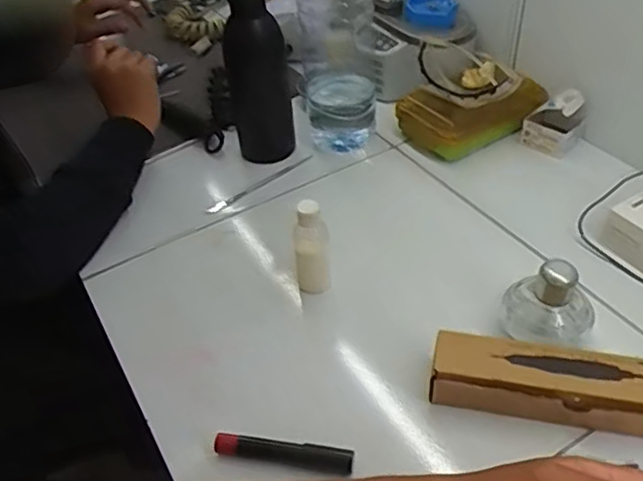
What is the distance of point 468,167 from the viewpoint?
2.365 ft

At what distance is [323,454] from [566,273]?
23.8cm

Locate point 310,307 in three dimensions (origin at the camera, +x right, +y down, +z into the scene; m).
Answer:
(-0.012, 0.073, 0.665)

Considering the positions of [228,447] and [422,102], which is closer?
[228,447]

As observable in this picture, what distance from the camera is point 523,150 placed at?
2.336 ft

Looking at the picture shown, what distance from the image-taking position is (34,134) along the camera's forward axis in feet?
2.917

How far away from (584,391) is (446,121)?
1.225 ft

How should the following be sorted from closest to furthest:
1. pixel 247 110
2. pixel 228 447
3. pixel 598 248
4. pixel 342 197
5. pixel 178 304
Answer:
pixel 228 447 → pixel 598 248 → pixel 178 304 → pixel 342 197 → pixel 247 110

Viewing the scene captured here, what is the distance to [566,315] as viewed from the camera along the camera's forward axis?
1.648ft

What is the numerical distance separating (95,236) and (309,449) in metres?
0.353

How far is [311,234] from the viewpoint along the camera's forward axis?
550mm

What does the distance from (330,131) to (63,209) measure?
33.8cm

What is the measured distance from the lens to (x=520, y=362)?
1.568 ft

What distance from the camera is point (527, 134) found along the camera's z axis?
717mm

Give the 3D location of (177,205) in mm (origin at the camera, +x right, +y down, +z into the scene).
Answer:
(-166, -40, 701)

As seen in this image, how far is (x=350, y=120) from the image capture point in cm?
76.4

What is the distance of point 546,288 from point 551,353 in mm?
52

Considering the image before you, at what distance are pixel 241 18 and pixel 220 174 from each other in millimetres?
181

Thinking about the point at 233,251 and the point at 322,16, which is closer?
the point at 233,251

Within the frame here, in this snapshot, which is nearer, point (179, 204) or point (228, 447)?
point (228, 447)

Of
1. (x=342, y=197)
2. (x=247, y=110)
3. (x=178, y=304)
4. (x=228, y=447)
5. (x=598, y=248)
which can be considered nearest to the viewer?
(x=228, y=447)

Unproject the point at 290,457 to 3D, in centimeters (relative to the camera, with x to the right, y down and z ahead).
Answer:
(-2.4, 16.5, 46.0)

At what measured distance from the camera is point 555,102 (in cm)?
71.0
